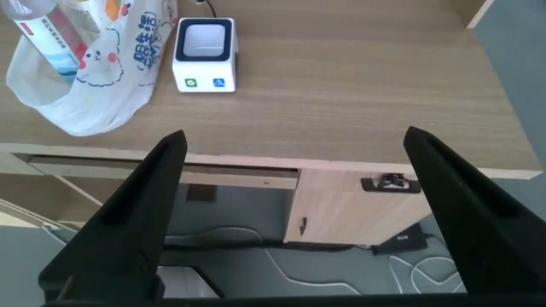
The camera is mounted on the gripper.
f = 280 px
nearer the camera, point (345, 159) or point (532, 93) = Point (345, 159)
farther from viewpoint point (323, 269) vs point (178, 85) = Point (323, 269)
depth of point (274, 172) = 505 mm
true distance point (274, 172) to point (178, 85) = 220 mm
point (264, 95) range from camera = 482 mm
true distance point (286, 72) to point (532, 93) = 1816 mm
